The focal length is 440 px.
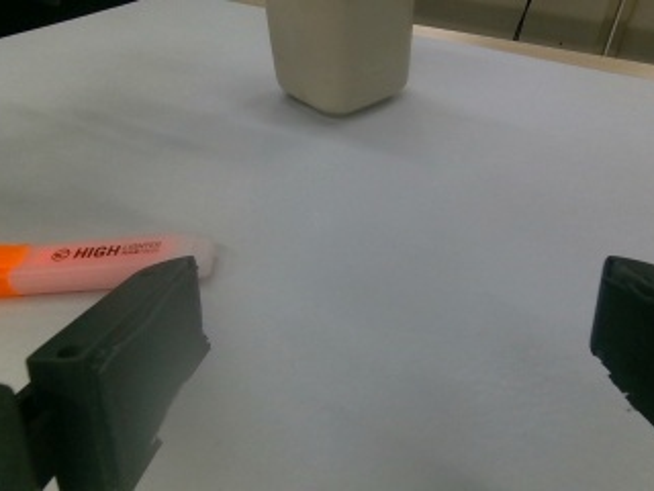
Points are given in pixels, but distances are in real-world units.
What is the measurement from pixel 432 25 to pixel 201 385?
155.9cm

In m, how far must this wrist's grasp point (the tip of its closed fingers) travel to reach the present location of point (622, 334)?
0.051

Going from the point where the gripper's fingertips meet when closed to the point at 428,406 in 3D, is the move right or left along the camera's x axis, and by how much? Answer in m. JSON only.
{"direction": "right", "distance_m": 0.019}

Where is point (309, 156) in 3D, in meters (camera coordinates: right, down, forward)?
(-0.010, -0.055, 0.278)

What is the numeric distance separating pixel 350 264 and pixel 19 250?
0.479 feet

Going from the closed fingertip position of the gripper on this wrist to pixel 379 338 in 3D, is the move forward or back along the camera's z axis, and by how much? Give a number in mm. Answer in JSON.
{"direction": "forward", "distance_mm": 64}

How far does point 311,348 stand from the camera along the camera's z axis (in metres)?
0.175

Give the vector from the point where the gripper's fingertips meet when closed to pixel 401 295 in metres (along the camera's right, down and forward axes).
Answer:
(0.016, 0.013, 0.080)

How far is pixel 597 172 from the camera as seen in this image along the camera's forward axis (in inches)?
9.75

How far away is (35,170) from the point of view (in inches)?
11.16

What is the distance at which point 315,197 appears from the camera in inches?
9.71

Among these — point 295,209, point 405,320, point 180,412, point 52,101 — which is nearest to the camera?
point 180,412

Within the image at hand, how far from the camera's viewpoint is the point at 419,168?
261 millimetres

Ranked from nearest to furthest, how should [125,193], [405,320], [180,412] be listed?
[180,412] < [405,320] < [125,193]

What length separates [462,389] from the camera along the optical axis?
15.7cm

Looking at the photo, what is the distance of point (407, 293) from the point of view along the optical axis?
191 millimetres

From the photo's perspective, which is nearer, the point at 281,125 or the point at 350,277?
the point at 350,277

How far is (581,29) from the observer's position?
1239mm

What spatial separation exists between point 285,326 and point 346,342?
0.087 feet

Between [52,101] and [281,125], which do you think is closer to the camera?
[281,125]

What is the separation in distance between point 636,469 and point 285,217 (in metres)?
0.179

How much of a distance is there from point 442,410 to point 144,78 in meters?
0.363

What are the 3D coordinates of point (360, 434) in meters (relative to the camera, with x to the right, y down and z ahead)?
(0.012, 0.064, 0.148)

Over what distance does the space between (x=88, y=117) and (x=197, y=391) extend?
10.18 inches

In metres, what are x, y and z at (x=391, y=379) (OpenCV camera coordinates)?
(0.024, 0.049, 0.162)

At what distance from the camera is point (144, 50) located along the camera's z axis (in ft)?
1.433
